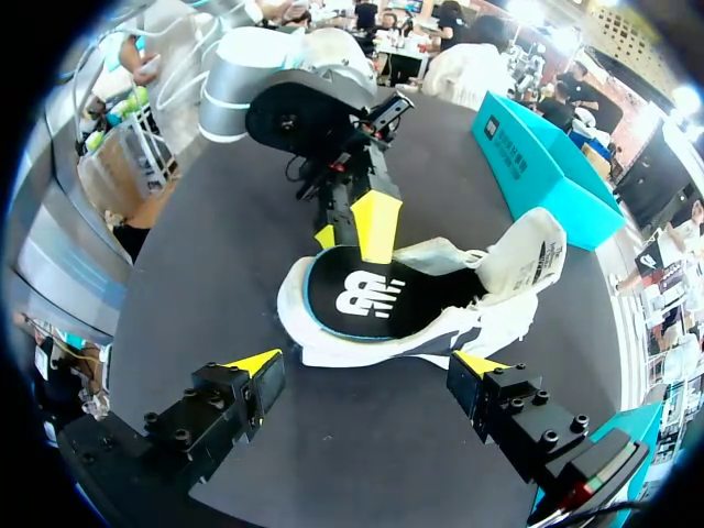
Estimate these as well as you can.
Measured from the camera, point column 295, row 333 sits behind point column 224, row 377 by 3.6 in.
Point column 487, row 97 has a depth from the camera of 15.7 in.
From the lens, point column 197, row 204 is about 11.7 in away.
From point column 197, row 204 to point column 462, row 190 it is 18.1 in.
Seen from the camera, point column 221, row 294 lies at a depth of 9.4 in.
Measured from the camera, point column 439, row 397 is 8.5 in away.
